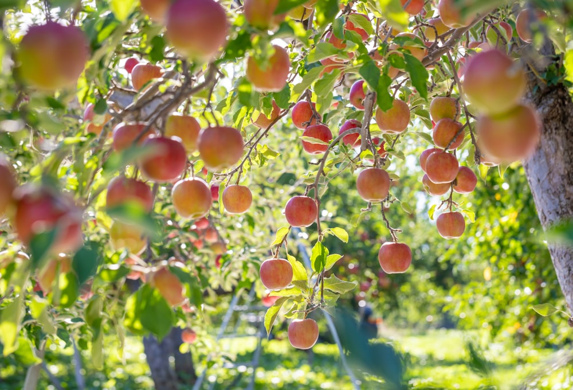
Question: What's the end-to-end length of the green leaf located at (417,74)?
Answer: 0.077 metres.

Question: Of the two, the ripe apple located at (52,56) and the green leaf located at (417,74), which one is farther back?
Answer: The green leaf.

Question: Give me the width of the ripe apple located at (52,56), please.
Answer: 0.084 metres.

